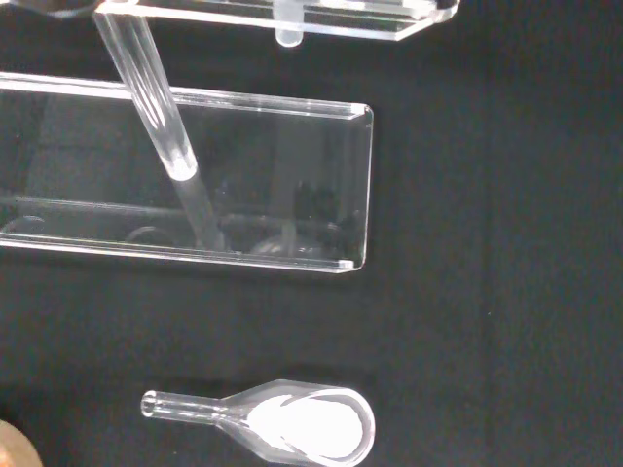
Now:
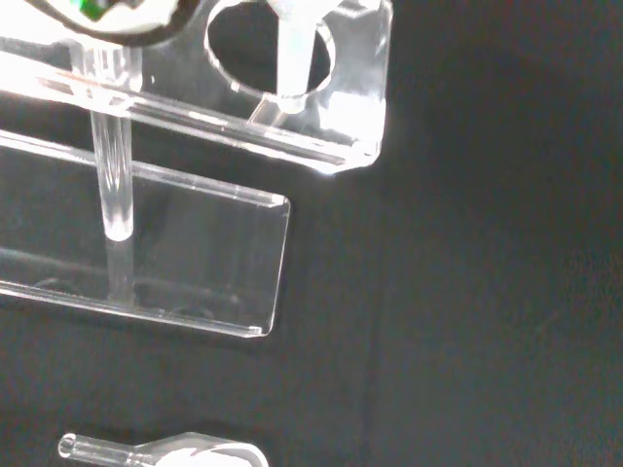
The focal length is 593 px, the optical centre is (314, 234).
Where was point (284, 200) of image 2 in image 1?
[366, 109]
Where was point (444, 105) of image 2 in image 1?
out of view
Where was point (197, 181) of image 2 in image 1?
[262, 101]
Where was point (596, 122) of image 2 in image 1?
out of view
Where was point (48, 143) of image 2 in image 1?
[100, 82]
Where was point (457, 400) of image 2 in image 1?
[599, 323]
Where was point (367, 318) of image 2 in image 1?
[478, 237]
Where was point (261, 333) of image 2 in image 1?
[353, 266]
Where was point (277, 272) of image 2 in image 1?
[365, 195]
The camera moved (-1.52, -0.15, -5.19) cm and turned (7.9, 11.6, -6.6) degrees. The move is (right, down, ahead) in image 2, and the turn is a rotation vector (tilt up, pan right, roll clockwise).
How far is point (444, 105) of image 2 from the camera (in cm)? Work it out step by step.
In image 1: out of view, so can't triangulate
Estimated depth ≈ 46.8 cm
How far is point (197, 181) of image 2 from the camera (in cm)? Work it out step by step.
In image 1: (262, 101)
Lens distortion: small
With the camera's turn undone = (262, 101) rotated by (-7.9, -11.6, 6.6) degrees = (151, 170)
Parallax in x = 151 - 197 = -46 px
Pixels from centre = 151 - 314 = -163 px
Depth = (focal length · move right - pixels from centre · move ahead) / parallax = (593 · (-1.52) - (-163) · (-5.19)) / (-46) = (-901.36 - 845.97) / (-46) = -1747.33 / (-46) = 38.0 cm
